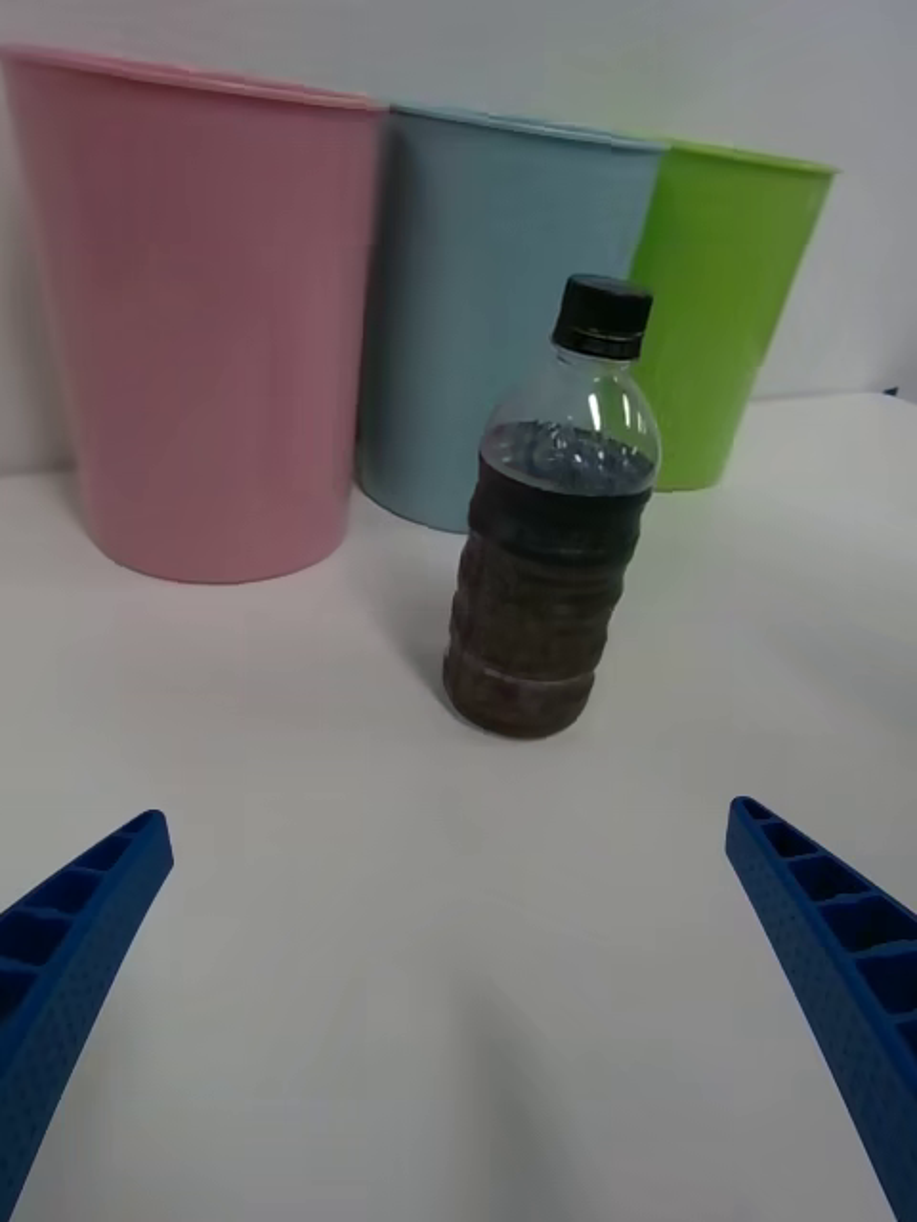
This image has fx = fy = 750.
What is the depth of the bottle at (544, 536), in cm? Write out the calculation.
Actual size ≈ 18.1 cm
Endpoints: (485, 730), (623, 283)
Size in pixels = √((623 - 485)² + (730 - 283)²) = 468 px
Depth = focal length × actual size / size in pixels = 750 × 18.1 / 468 = 29.0 cm
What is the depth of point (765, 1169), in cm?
18.8
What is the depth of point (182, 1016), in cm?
20.5
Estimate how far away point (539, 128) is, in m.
0.341
